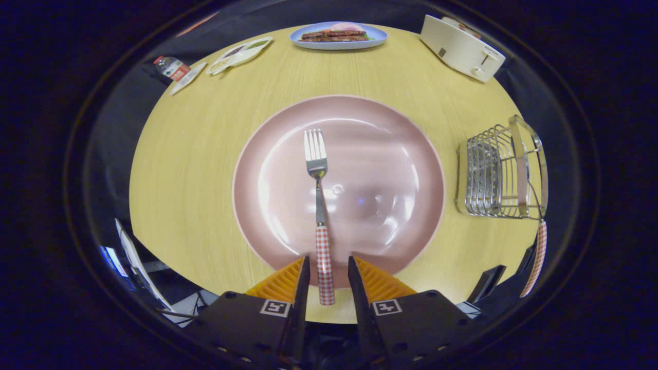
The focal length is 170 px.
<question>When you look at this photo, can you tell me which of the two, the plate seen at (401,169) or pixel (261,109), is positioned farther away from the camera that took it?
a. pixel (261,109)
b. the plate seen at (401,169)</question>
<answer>a. pixel (261,109)</answer>
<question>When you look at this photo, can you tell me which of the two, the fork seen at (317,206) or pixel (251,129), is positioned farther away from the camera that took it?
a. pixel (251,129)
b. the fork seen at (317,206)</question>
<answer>a. pixel (251,129)</answer>
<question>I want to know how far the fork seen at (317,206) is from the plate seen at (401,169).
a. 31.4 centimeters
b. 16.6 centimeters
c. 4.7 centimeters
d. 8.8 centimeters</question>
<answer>d. 8.8 centimeters</answer>
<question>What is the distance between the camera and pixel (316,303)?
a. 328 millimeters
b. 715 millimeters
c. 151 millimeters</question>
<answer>c. 151 millimeters</answer>
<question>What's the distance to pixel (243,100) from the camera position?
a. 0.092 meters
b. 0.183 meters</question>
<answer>b. 0.183 meters</answer>
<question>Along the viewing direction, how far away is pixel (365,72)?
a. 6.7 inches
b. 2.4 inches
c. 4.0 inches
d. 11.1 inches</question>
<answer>a. 6.7 inches</answer>
